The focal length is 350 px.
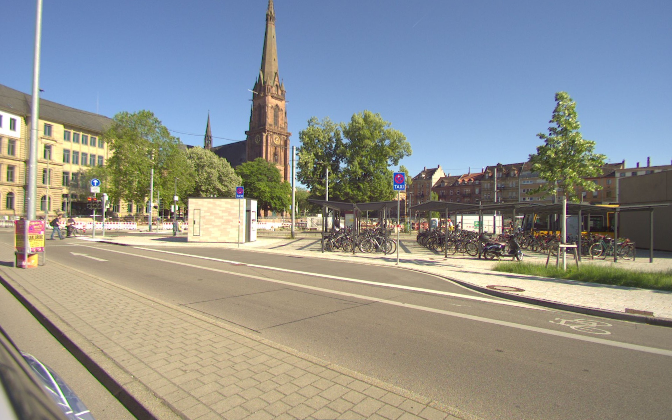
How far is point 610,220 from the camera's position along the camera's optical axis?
27.6 metres

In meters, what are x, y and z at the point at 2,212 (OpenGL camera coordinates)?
(-55.92, -0.55, -59.47)

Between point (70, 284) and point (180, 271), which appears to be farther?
point (180, 271)

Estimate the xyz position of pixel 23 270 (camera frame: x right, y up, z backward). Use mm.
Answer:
(-7890, -1541, -8955)

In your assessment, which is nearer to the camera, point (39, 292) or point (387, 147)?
point (39, 292)

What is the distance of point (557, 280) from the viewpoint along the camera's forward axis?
30.7 ft

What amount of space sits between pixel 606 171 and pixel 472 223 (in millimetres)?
37205

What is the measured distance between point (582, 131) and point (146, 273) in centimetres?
1415

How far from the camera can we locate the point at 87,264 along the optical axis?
38.2ft

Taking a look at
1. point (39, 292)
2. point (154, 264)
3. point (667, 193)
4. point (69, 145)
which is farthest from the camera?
point (69, 145)

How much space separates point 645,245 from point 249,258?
24176mm

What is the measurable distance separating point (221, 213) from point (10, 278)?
47.2 feet

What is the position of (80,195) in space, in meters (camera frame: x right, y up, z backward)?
(-51.31, 2.67, -71.50)

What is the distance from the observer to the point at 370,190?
194ft

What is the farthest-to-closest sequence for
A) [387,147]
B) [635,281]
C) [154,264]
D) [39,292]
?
1. [387,147]
2. [154,264]
3. [635,281]
4. [39,292]

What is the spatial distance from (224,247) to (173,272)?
32.6 ft

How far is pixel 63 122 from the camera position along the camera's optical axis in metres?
67.5

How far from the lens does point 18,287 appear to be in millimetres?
6840

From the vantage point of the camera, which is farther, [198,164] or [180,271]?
[198,164]

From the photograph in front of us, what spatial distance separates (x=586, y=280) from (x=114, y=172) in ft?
238

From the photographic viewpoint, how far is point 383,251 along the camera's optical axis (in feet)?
55.1

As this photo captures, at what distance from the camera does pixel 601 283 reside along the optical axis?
927 cm

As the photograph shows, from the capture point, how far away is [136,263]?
1231 cm
